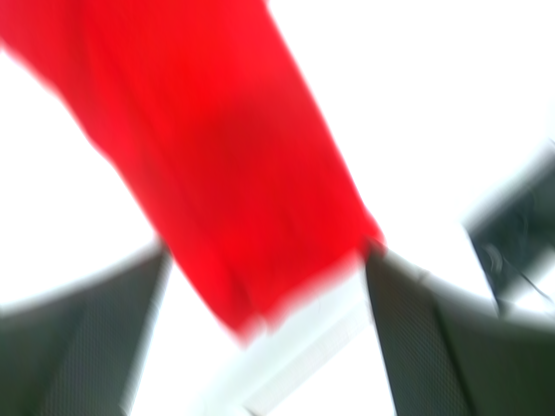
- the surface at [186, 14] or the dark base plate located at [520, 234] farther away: dark base plate located at [520, 234]
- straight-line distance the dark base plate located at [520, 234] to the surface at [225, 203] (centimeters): 36.5
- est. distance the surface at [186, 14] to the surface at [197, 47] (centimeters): 2.3
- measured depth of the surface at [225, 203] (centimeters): 28.2
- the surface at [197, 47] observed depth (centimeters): 25.2
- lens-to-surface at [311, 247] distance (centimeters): 31.4
